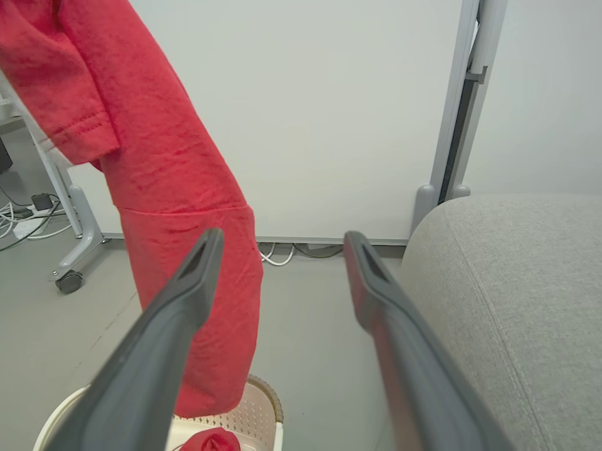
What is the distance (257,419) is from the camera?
44.1 centimetres

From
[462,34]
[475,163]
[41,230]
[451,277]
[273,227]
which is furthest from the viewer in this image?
[41,230]

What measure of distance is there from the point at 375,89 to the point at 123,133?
0.60 meters

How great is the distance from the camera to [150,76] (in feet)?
0.45

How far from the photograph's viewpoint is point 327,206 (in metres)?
0.80

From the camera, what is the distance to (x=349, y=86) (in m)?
0.64

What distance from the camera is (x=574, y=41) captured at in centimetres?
55.8

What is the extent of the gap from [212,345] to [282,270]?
660mm

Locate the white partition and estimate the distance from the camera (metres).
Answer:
[326, 125], 0.688 metres

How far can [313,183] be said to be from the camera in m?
0.77

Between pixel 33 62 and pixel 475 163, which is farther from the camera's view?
pixel 475 163

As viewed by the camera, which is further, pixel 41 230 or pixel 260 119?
pixel 41 230

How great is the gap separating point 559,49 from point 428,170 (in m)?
0.32

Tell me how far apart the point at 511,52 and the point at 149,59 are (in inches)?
27.37

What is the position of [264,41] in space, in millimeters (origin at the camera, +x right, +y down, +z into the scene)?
(-74, -372, 607)

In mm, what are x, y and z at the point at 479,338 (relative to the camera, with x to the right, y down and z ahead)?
(163, 104, 285)

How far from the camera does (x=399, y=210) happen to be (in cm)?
78.8

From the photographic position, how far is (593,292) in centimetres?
27.4
